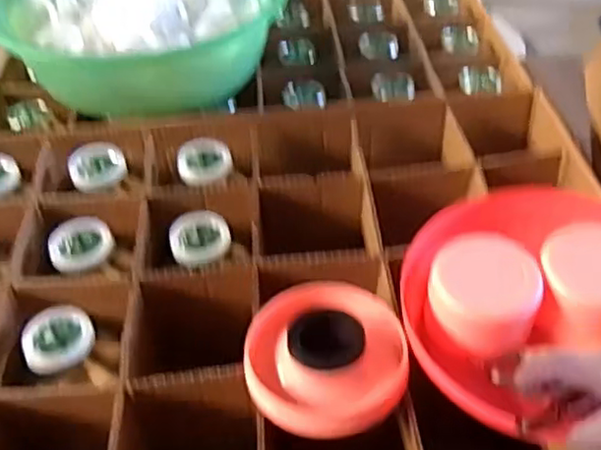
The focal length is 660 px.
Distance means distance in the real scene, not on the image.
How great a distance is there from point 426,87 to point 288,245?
314 mm

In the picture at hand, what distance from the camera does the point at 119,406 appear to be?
50.5 cm

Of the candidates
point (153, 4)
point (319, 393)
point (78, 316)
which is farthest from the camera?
point (153, 4)

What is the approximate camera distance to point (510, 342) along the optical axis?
49.7 centimetres

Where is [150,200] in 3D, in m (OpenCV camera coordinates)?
(-0.152, -0.024, 0.674)

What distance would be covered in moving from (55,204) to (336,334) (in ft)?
1.166

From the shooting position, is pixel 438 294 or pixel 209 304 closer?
pixel 438 294

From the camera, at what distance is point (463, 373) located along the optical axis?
1.623 feet

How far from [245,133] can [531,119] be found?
0.346 metres

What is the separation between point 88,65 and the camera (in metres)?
0.736

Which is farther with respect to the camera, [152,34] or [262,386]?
[152,34]

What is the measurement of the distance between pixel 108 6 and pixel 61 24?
0.064m

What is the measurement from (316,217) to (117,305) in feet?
0.733

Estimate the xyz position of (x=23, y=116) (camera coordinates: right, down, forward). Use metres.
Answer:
(-0.344, -0.134, 0.835)

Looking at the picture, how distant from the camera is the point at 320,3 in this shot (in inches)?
41.98

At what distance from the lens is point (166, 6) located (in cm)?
80.8

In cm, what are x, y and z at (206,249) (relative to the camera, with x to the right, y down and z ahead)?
(-9.2, 2.4, 64.4)

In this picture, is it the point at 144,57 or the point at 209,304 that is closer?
the point at 209,304

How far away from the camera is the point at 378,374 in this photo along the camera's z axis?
0.496 metres

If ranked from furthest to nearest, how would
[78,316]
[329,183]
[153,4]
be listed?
[153,4], [329,183], [78,316]

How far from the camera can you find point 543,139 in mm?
790

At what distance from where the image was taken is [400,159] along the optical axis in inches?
32.29

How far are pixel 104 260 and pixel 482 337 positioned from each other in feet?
1.189
